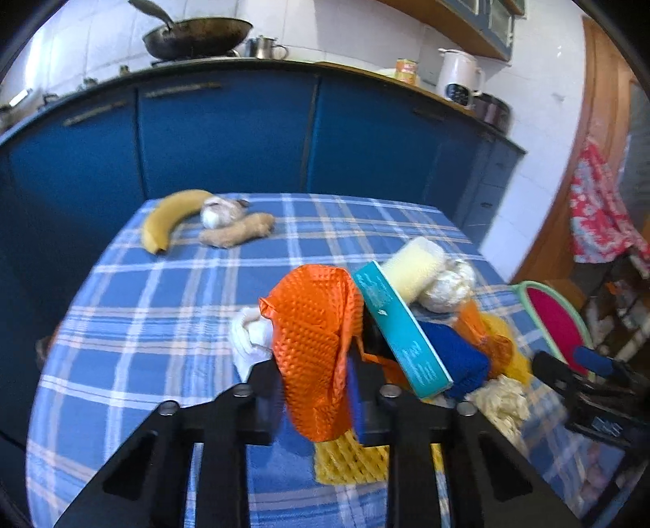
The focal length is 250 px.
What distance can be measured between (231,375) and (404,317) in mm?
122

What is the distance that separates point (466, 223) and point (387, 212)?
944 millimetres

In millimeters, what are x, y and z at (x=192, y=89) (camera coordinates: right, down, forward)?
(-241, -357, 328)

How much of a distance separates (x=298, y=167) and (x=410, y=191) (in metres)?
0.414

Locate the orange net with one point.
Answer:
(315, 349)

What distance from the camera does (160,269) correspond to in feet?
0.749

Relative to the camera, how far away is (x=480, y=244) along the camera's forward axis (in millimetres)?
1321

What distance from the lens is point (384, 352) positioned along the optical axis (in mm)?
136

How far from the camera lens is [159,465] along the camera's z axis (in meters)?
0.041

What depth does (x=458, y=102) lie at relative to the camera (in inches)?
27.92

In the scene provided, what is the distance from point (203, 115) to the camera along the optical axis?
381 millimetres

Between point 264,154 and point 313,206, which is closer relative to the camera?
point 313,206

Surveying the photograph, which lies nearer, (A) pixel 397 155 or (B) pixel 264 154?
(B) pixel 264 154

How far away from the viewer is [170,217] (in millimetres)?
270

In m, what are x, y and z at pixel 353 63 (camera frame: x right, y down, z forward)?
(0.152, -0.950, 0.805)

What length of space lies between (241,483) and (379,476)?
0.336ft

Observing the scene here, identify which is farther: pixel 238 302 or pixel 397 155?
pixel 397 155

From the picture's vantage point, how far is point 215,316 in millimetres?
197
